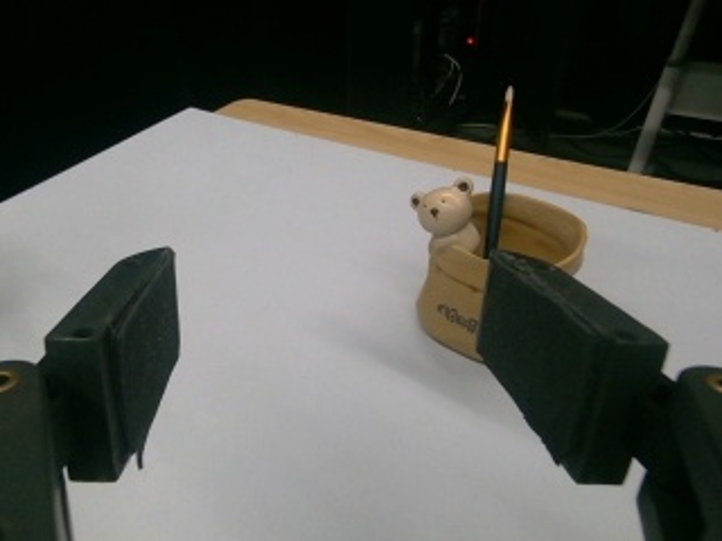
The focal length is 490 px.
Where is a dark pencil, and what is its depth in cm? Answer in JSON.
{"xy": [499, 181], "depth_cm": 27.4}
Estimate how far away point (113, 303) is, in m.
0.08
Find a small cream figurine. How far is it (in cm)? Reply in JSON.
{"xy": [441, 206], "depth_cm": 25.0}
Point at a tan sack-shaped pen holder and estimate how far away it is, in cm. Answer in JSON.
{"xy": [542, 231], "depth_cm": 28.3}
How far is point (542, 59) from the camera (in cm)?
158.3
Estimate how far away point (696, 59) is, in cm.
131.2
